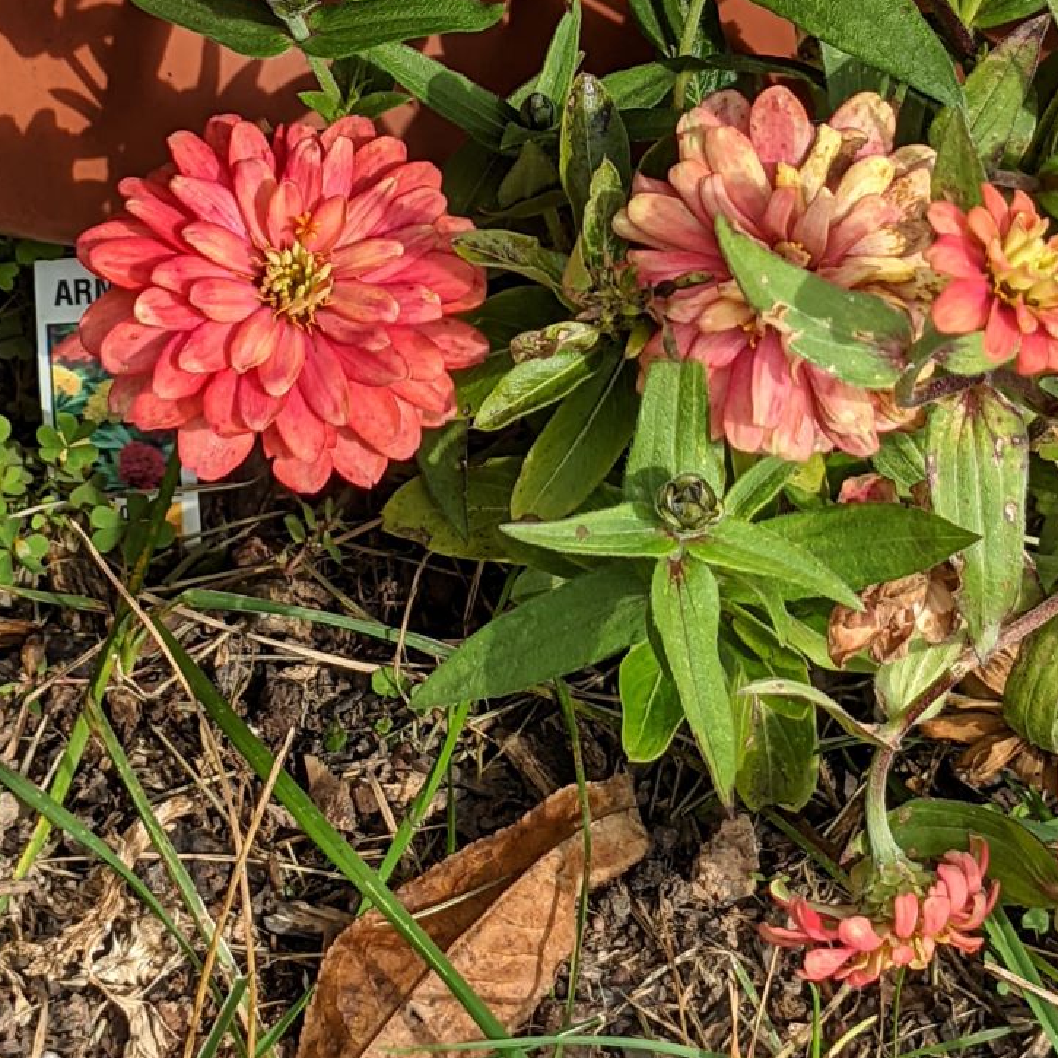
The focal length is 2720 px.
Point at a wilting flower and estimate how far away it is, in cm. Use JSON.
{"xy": [285, 301], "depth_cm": 41.0}
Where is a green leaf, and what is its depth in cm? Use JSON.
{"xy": [981, 499], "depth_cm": 41.7}
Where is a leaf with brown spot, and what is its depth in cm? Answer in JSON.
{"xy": [483, 946], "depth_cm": 46.4}
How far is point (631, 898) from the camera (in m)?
0.483
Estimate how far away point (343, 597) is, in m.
0.511
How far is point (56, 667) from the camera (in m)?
0.502
